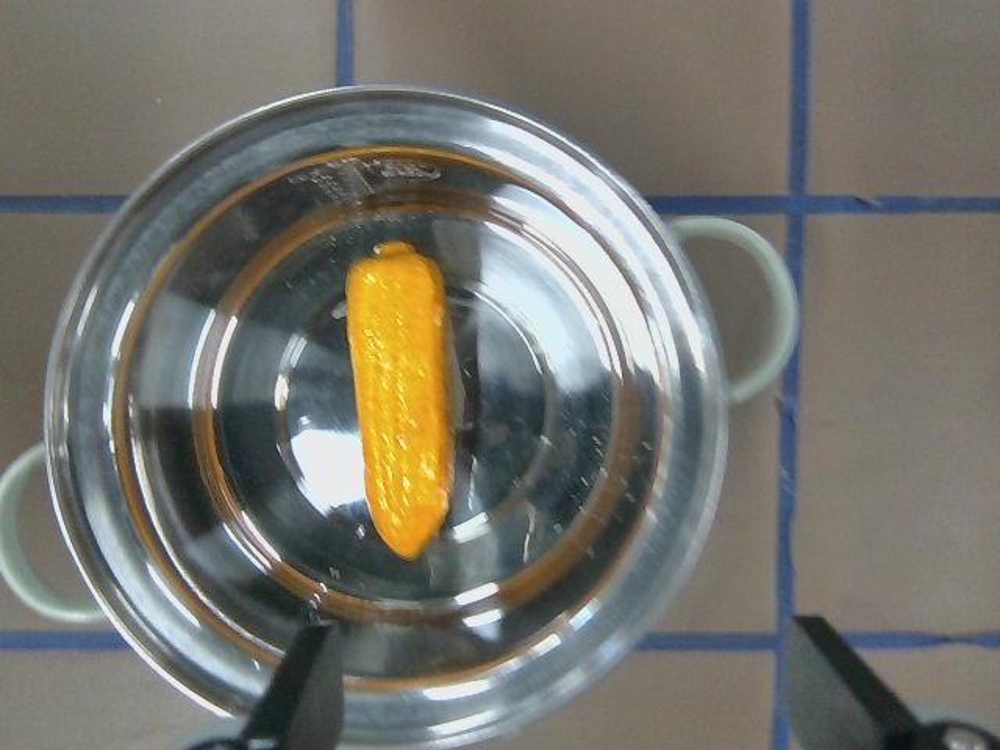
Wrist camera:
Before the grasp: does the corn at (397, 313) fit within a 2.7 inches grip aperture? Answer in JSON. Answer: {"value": true}
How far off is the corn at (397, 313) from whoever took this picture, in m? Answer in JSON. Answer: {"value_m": 0.31}
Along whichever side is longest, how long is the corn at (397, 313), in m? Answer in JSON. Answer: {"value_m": 0.14}
